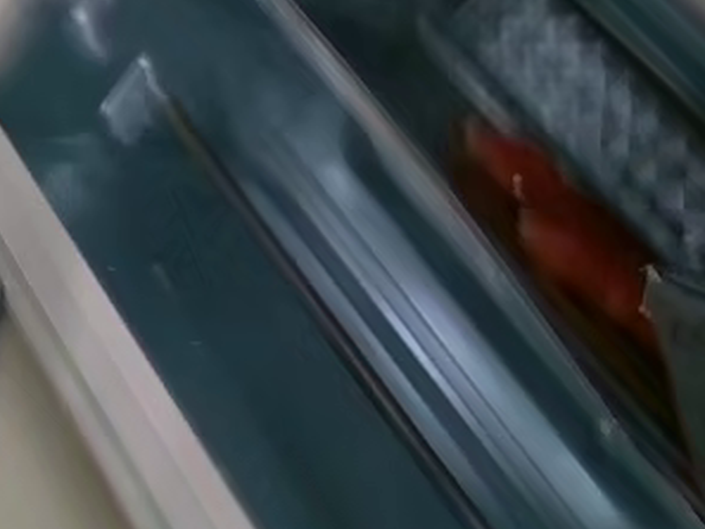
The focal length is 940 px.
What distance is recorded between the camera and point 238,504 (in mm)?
210

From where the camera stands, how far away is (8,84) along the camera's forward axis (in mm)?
253

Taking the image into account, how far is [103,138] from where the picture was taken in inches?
11.21

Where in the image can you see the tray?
[580, 153]

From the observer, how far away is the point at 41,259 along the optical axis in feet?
0.737

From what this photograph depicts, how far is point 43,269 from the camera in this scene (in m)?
0.224

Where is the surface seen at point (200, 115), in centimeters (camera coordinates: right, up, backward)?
(-4.9, 4.8, -29.9)

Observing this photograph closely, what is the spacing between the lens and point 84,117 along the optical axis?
27.6cm

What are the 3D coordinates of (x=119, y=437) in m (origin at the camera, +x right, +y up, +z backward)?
(-0.053, -0.039, -0.210)

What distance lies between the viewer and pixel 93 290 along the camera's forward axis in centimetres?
22.4

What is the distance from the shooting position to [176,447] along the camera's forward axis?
21.1 centimetres

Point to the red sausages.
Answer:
(544, 236)
